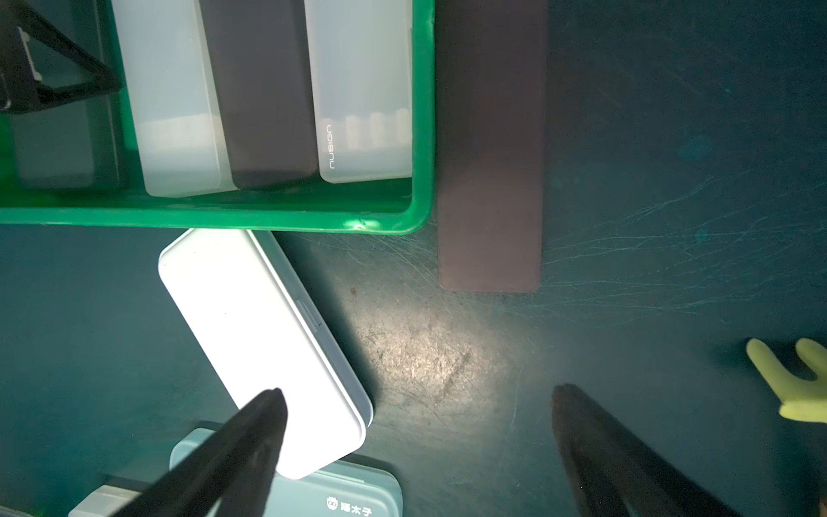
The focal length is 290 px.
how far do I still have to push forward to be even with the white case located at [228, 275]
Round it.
Approx. 0.12 m

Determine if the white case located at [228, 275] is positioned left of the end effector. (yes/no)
Yes

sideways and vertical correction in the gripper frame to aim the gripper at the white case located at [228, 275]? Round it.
Left: 0.14 m; down: 0.03 m

